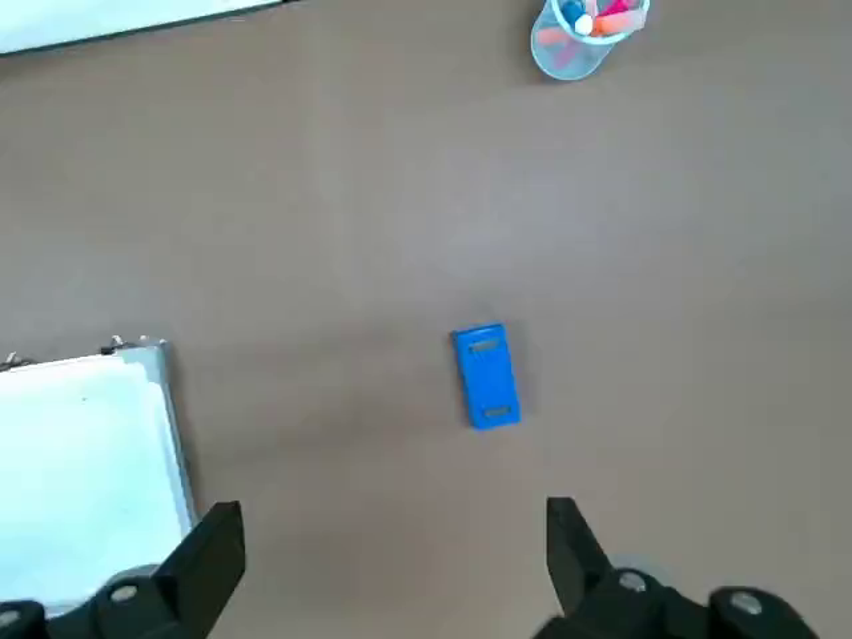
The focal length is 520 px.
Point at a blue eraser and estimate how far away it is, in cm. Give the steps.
Location: (483, 358)
Edges: (477, 328), (497, 424)
Span in the image = sqrt((497 - 477)**2 + (424 - 328)**2) = 98 px
Real span ~ 10.6 cm
Depth = focal length * real span / span in the image = 520 * 10.6 / 98 = 56.2 cm
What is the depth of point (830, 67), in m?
0.546
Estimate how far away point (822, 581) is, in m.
0.601
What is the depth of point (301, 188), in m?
0.561
